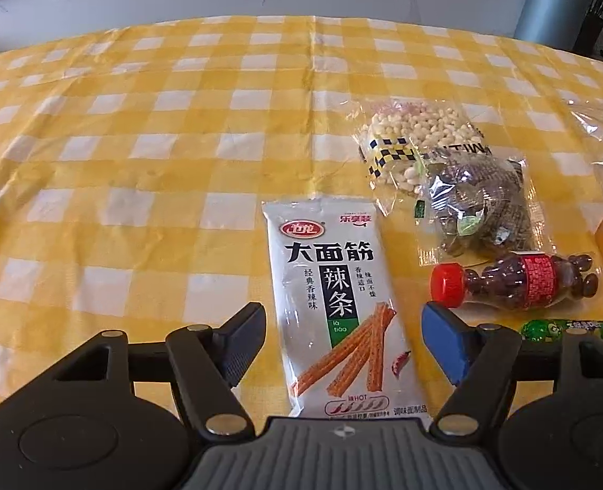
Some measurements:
distance from camera to pixel (x=221, y=402), in cm? Leave out the unit. 7.0
Looking from the camera, how much further away is pixel (x=526, y=13) than pixel (x=190, y=253), in cm? Leave out the unit. 90.7
What depth does the camera see pixel (x=567, y=82) at, in cm? Leave out the unit. 34.0
Is pixel (x=116, y=325) nearer to the camera than pixel (x=54, y=215), or the other way round? pixel (x=116, y=325)
